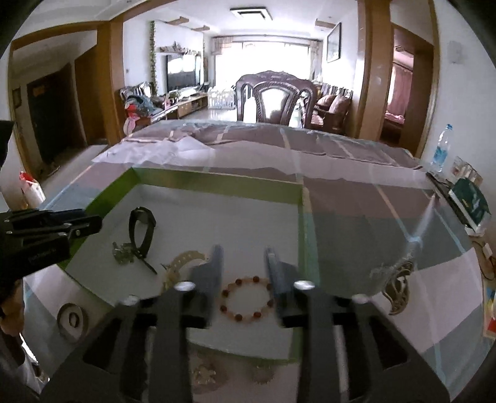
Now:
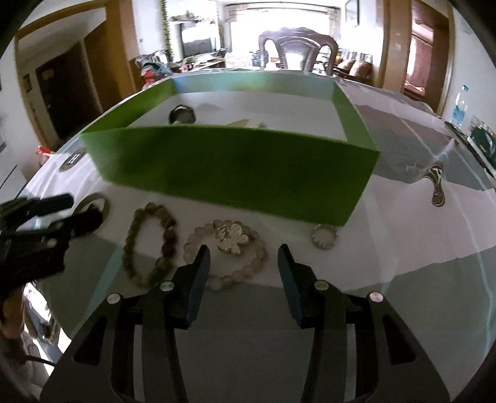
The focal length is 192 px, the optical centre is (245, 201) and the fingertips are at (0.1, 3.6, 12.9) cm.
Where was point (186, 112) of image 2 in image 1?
[145, 216]
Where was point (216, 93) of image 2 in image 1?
[178, 191]
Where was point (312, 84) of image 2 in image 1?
[275, 190]
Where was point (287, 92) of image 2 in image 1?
[249, 196]
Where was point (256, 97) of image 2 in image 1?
[217, 200]
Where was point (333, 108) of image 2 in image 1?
[295, 216]
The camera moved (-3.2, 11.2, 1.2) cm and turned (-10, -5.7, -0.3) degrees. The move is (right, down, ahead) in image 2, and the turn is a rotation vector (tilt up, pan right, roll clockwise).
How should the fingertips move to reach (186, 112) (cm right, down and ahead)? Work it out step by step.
Same point in image 1: (145, 216)
Lens distortion: too large to triangulate
Depth ≈ 26.6 cm
Right of the camera ≈ -9.2 cm
Down from the camera ≈ -14.0 cm
Offset = (right, down, depth) - fingertips = (-9.2, -14.0, 26.6) - (0.1, 3.6, 12.9) = (-9.3, -17.6, 13.7) cm
If I closed now, would that point be between the fingertips? no
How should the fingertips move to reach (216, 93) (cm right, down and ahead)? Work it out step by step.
Same point in image 1: (178, 191)
Lens distortion: too large to triangulate
Depth ≈ 28.0 cm
Right of the camera ≈ -4.8 cm
Down from the camera ≈ -18.0 cm
Offset = (right, down, depth) - fingertips = (-4.8, -18.0, 28.0) - (0.1, 3.6, 12.9) = (-4.9, -21.6, 15.1) cm
If I closed now, would that point be between the fingertips? no
